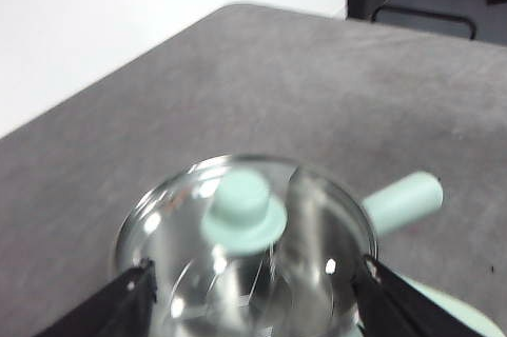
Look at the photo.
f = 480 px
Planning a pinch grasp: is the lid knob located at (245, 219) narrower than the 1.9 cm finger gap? no
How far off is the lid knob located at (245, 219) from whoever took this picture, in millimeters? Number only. 264
